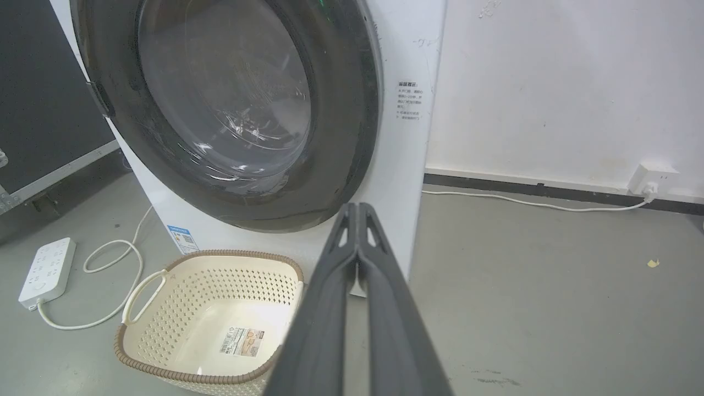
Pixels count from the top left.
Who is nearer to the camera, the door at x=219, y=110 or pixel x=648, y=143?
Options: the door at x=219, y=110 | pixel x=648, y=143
the door at x=219, y=110
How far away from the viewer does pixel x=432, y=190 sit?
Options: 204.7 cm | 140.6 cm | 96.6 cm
96.6 cm
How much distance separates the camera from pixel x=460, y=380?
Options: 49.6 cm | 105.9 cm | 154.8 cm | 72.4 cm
49.6 cm
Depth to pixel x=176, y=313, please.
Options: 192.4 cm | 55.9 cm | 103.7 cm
55.9 cm
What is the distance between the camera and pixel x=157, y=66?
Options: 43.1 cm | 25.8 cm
43.1 cm
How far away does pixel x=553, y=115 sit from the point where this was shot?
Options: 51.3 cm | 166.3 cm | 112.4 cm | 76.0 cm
76.0 cm
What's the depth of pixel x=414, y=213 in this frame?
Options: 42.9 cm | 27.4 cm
42.9 cm
